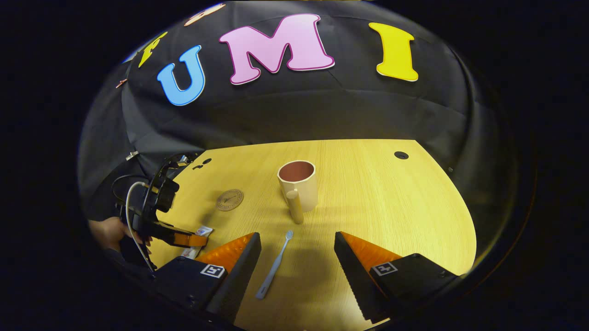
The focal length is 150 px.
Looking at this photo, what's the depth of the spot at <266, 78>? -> 0.40 meters, roughly.
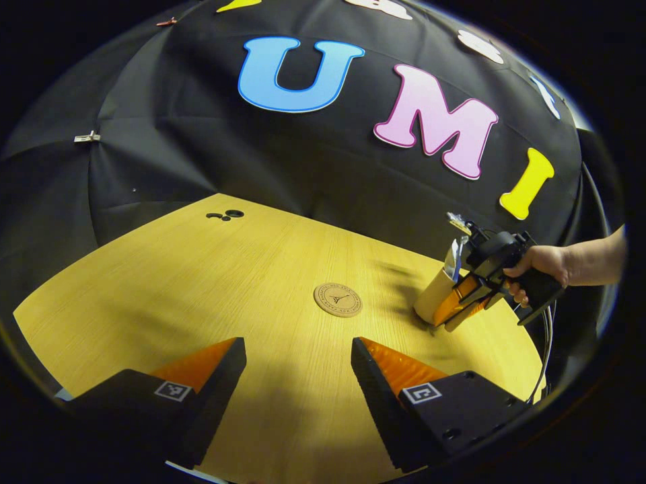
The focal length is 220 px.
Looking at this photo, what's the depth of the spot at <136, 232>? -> 0.31 meters, roughly.
